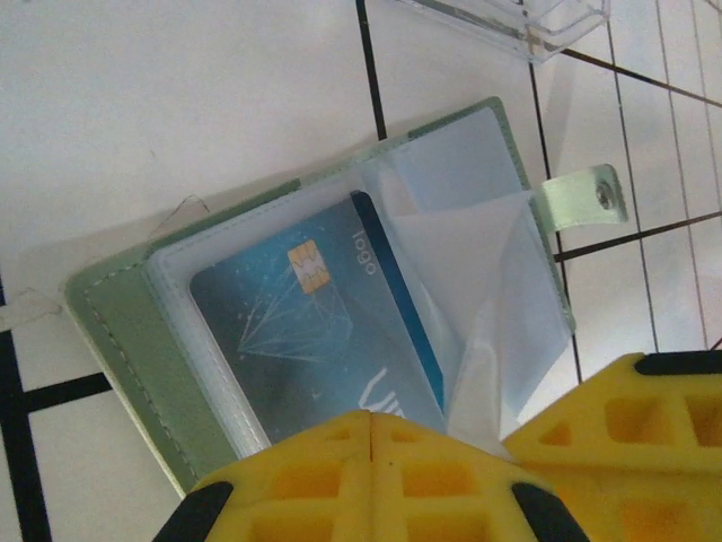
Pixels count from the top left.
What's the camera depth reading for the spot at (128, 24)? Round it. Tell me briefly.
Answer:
0.09m or so.
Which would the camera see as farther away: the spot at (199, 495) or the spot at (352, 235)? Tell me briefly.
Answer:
the spot at (352, 235)
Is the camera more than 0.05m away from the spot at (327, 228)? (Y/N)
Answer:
Y.
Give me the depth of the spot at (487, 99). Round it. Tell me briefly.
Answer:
The spot at (487, 99) sits about 0.17m away.
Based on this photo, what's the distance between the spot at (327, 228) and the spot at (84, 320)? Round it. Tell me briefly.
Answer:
Best guess: 0.06m.
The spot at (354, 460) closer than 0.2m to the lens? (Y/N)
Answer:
Y.
